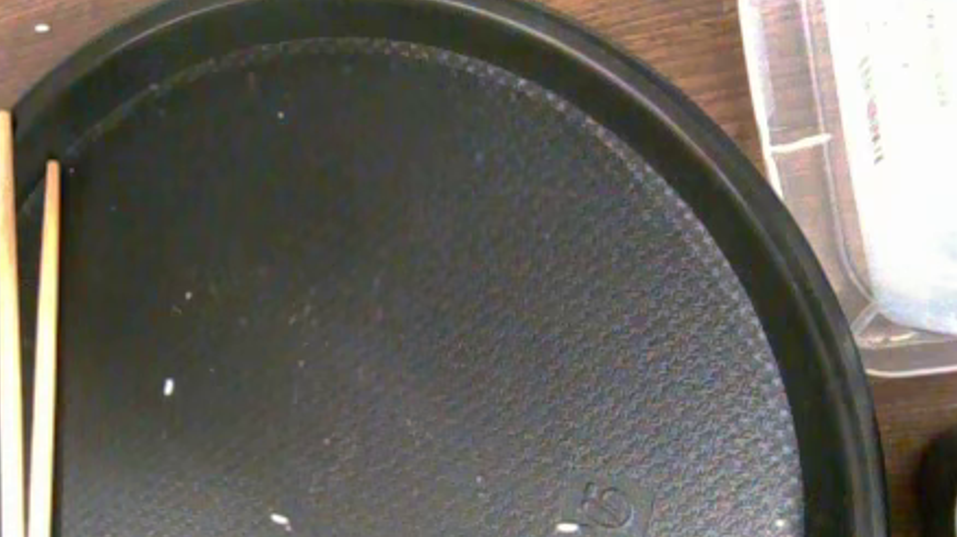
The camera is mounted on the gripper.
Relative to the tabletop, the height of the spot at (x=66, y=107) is 1.6 cm.
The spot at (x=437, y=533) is 0.0 cm above the tabletop.
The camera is 23.8 cm above the tabletop.
